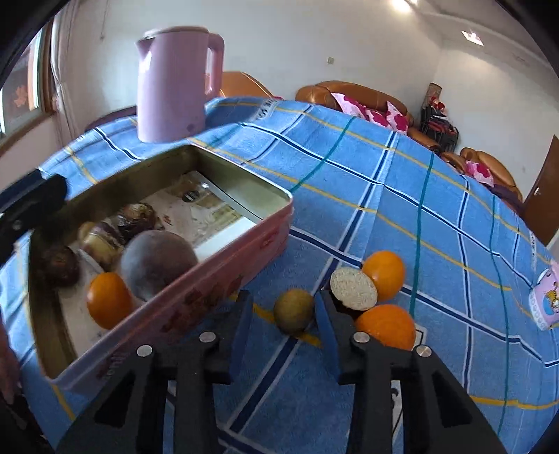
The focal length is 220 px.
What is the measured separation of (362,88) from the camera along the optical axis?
81.58 inches

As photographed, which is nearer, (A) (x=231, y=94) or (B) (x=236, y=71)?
(A) (x=231, y=94)

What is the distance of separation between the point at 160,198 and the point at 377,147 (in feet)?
1.035

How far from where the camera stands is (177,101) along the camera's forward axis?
26.9cm

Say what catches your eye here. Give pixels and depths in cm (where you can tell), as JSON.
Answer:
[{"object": "small printed mug", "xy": [545, 300]}, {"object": "cut fruit", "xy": [354, 288], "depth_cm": 12.2}, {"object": "rectangular metal tin", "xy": [224, 255], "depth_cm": 10.9}, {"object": "large matt purple fruit", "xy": [157, 262], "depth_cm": 9.8}, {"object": "dull green-brown kiwi", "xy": [293, 310], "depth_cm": 11.8}]

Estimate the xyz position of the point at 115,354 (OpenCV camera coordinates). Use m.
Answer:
(-0.081, 0.056, 0.069)

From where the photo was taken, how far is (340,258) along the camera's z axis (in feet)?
0.574

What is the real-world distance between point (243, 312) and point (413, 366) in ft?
0.251

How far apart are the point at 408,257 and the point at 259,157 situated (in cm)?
22.9

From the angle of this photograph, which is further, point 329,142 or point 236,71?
point 236,71

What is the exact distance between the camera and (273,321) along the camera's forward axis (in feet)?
0.430

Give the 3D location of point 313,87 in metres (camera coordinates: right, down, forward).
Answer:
(0.352, -1.707, 1.939)

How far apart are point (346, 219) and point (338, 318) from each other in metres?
0.140

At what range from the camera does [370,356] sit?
0.063m

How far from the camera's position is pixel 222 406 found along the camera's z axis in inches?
3.49

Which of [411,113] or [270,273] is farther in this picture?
[411,113]

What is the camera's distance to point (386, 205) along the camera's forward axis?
23.9cm

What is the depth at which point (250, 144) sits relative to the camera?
11.67 inches
